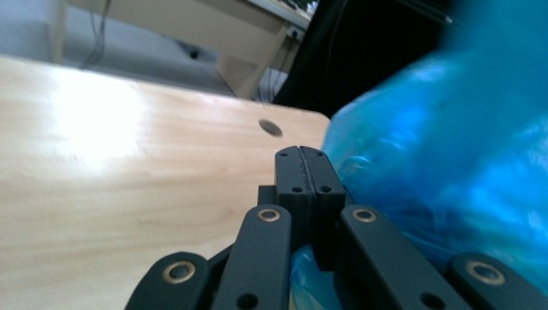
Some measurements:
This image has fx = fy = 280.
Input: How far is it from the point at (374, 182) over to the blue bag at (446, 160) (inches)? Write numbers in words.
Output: one inch
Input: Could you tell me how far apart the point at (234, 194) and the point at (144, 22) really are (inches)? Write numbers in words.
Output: fifty-five inches
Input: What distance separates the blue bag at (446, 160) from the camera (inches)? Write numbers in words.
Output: three inches
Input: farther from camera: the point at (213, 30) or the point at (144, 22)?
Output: the point at (213, 30)
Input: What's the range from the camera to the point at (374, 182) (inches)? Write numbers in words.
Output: four inches
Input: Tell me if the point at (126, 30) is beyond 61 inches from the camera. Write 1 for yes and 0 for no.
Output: 1
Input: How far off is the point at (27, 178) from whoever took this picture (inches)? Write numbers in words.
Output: nine inches
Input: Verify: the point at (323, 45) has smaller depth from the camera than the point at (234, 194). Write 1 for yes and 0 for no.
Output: 0
